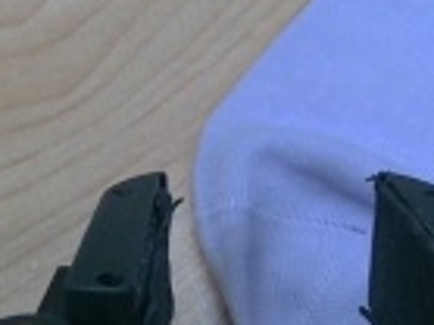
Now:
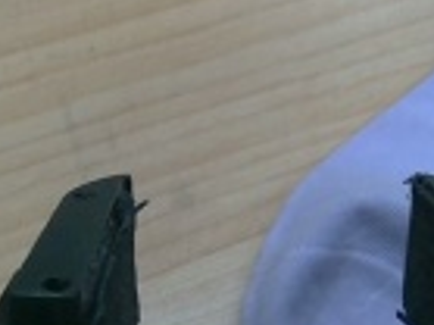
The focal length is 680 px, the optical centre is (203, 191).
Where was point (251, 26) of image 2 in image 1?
out of view
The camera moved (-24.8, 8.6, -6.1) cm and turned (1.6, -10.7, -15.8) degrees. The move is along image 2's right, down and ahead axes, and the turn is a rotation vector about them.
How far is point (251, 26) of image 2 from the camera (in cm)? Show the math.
Match in image 1: out of view, so can't triangulate
Depth by eye ~ 18.9 cm
